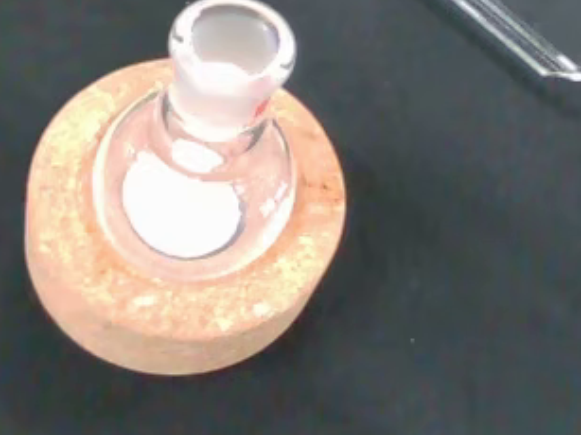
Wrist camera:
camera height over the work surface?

The lens's height over the work surface is 301 mm.

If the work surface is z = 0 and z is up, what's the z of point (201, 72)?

Point (201, 72) is 84 mm above the work surface.

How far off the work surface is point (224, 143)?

Measured up from the work surface, point (224, 143) is at 57 mm.

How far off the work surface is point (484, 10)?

Relative to the work surface, the height of point (484, 10) is 0 mm.

